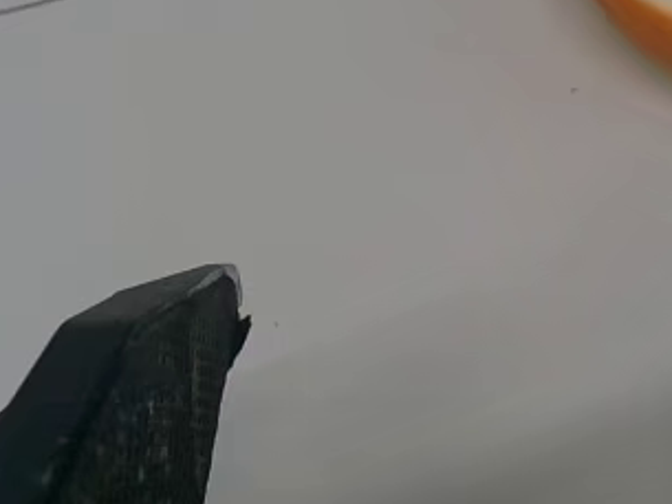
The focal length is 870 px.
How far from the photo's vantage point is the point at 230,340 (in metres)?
0.10

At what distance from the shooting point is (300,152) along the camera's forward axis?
6.85 inches

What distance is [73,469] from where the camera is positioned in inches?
2.56

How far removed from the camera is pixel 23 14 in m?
0.22

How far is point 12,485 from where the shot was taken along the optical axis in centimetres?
6.3

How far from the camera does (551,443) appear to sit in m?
0.12

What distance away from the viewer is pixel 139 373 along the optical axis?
76 mm

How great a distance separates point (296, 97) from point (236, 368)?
0.08 m

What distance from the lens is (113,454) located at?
0.07 m

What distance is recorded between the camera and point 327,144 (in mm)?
174

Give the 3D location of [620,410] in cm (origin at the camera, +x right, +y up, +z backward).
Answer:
(4.1, -2.3, -12.4)

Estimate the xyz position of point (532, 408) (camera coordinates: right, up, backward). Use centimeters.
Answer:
(2.9, -2.3, -12.7)

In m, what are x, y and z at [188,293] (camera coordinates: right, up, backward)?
(-0.014, -0.004, -0.088)
